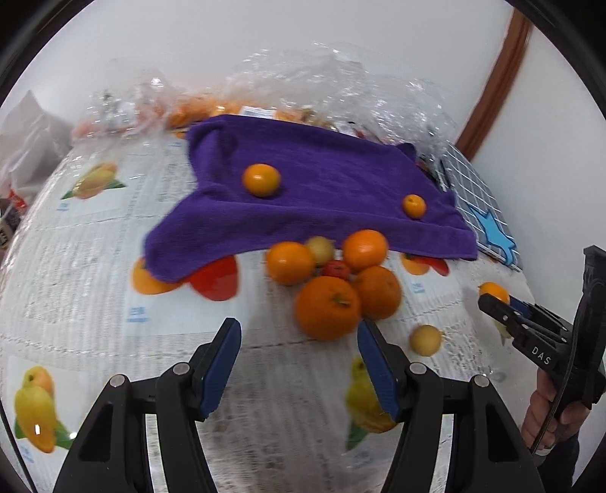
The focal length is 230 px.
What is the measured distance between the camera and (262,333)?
14.6 cm

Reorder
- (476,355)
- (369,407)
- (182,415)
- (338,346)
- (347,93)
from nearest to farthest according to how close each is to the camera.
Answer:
1. (182,415)
2. (369,407)
3. (338,346)
4. (476,355)
5. (347,93)

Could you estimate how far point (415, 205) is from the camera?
268mm

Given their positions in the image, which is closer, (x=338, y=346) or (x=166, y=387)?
(x=166, y=387)

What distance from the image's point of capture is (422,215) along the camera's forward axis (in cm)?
27.8

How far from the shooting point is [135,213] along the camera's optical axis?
17.1 centimetres

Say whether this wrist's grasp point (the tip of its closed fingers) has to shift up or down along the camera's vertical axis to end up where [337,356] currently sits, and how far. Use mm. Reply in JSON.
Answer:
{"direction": "down", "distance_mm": 29}

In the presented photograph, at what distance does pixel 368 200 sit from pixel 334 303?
0.619 feet

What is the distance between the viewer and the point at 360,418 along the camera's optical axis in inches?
4.78

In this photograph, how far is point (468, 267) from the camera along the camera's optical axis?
0.888ft

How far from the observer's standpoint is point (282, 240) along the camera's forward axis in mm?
185

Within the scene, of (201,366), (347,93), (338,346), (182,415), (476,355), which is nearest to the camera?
(182,415)

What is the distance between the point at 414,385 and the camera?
6.5cm

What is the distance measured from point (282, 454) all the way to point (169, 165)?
0.291 metres

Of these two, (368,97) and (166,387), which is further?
(368,97)

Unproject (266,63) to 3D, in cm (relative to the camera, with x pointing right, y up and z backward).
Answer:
(-5.7, 35.3, -29.8)

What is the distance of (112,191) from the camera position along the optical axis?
0.582ft

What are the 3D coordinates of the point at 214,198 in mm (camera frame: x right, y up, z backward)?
(-61, 46, -156)

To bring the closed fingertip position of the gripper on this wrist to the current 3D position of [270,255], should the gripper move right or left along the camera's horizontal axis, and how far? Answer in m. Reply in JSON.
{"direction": "left", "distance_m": 0.019}

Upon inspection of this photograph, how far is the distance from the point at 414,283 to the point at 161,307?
225 millimetres

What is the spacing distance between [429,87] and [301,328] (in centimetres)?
42.9

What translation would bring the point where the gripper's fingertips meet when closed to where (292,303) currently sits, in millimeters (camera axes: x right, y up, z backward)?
(-5, 6, -36)

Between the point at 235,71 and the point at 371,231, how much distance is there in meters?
0.370

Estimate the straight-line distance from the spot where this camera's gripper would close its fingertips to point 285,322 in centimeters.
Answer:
2.8

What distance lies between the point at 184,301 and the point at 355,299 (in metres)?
0.113

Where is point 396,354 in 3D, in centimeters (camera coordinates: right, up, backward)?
(3.8, -3.6, -8.1)

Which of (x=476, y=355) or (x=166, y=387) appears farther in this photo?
(x=476, y=355)
